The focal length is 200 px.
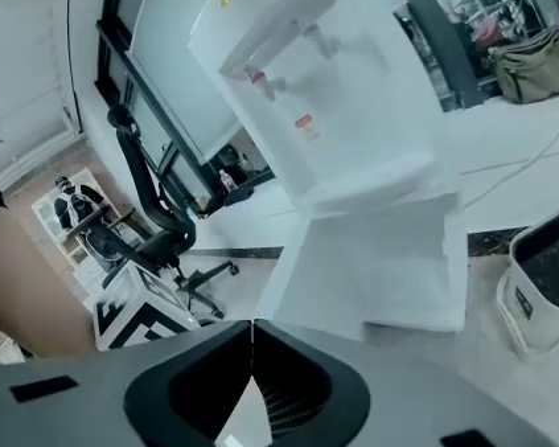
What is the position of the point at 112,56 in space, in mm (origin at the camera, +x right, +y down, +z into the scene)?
(-1733, -1844, 1310)

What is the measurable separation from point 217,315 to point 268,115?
2.984 feet

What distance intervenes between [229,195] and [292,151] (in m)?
1.01

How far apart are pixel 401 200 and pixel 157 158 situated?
2349 millimetres

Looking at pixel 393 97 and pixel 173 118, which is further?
pixel 173 118

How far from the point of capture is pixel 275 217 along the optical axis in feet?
3.18

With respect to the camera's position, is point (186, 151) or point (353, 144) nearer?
point (353, 144)

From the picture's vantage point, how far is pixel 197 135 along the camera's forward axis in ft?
4.67

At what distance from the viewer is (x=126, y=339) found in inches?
4.36

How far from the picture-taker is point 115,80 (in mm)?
1601

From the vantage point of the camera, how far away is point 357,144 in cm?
30.2

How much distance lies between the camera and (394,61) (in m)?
0.19

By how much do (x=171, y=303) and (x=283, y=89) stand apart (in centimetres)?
34.6

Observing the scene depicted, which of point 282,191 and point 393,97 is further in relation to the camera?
point 282,191

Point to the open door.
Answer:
(373, 271)

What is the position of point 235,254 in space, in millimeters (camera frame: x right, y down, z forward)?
(-317, 229, 1424)

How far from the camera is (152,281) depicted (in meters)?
0.17

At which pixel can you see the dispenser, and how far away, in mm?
[320,86], 272 mm

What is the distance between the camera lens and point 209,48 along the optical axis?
27.0 cm
